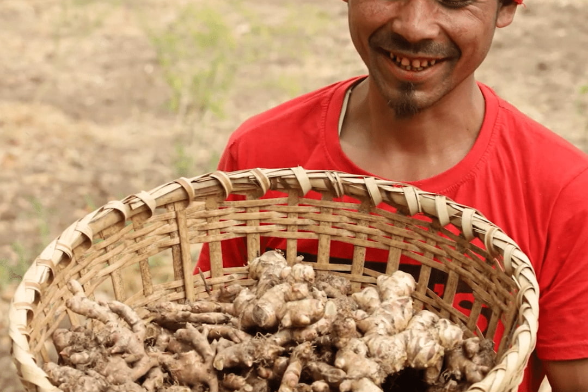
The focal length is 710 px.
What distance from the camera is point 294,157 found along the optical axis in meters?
2.24

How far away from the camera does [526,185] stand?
78.5 inches

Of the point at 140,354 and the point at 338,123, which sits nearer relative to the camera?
the point at 140,354

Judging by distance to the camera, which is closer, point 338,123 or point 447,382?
point 447,382

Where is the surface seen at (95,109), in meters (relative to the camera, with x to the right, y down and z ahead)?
(-1.32, -0.57, 4.71)

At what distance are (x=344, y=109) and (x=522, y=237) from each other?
0.68 m

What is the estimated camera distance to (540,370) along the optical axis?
208 centimetres

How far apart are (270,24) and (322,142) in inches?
157

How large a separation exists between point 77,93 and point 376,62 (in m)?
3.37

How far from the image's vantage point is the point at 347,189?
185 centimetres

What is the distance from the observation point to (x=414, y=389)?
5.55 feet

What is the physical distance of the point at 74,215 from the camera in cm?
379

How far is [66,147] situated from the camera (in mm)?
4297

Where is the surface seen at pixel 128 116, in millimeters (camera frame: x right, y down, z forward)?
(-1103, -531, 4715)

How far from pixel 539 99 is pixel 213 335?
390 cm

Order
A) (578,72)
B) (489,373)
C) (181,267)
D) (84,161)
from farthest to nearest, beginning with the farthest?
(578,72) → (84,161) → (181,267) → (489,373)

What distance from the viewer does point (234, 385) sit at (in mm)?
1593

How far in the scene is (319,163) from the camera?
7.10 feet

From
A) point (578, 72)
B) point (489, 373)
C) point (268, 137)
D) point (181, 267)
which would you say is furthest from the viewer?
point (578, 72)

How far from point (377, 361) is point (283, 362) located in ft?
0.70

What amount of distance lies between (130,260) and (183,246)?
150 millimetres

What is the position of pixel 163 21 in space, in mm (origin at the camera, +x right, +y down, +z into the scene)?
(-1067, -1422, 5777)

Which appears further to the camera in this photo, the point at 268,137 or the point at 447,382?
the point at 268,137
